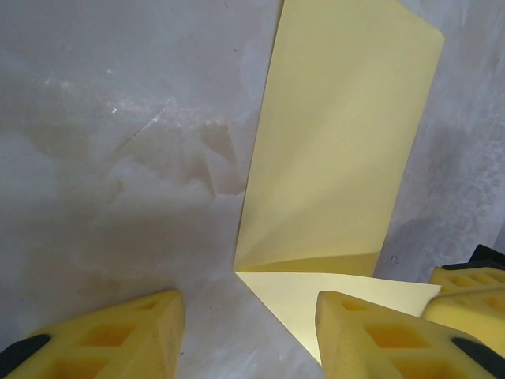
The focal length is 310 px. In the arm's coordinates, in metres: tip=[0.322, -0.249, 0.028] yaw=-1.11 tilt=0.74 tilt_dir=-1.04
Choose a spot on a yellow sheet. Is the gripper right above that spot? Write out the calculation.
Yellow sheet: at (353, 65)
Going straight down, the gripper lands at: (221, 282)
Offset right in the image ≈ 0.059 m
Offset up in the image ≈ 0.067 m
Image right, in the arm's axes = (cos(yaw), sin(yaw)) = (cos(-1.11), sin(-1.11)) = (0.445, -0.896)
Image up, in the arm's axes = (-sin(yaw), cos(yaw)) = (0.896, 0.445)
Move = offset right × image right + offset up × image up = 0.059 × (0.445, -0.896) + 0.067 × (0.896, 0.445) = (0.086, -0.023) m
Target = tip + move = (0.322, -0.249) + (0.086, -0.023) = (0.408, -0.272) m
Length of the move = √(0.086² + (-0.023)²) = 0.089 m
Lined up (within 0.02 m)? 0.089 ≥ 0.02, so no
